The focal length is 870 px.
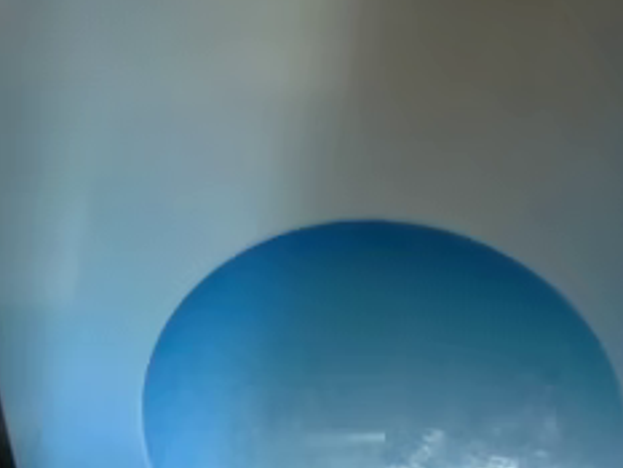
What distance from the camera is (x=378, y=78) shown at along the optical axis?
66mm

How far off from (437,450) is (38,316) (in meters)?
0.037

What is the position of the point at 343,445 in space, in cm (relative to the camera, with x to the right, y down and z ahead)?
(0.3, 1.9, 7.8)

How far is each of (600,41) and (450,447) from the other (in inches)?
1.46

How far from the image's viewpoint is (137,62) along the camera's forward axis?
68 millimetres

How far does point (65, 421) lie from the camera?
0.081m

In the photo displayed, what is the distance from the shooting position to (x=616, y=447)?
0.075 meters

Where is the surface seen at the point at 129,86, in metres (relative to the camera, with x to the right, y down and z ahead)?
(-0.014, -0.011, 0.069)

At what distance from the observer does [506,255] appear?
2.75 inches

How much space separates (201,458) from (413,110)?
3.8 cm

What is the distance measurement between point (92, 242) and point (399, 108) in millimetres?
28

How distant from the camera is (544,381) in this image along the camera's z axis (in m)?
0.073

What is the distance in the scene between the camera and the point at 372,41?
65 millimetres

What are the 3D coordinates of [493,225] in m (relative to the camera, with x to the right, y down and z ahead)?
(0.015, -0.001, 0.069)

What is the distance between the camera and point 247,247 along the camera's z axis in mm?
73

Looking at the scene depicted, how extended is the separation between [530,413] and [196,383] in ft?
0.098

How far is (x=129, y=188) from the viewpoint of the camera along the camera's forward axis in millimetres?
72
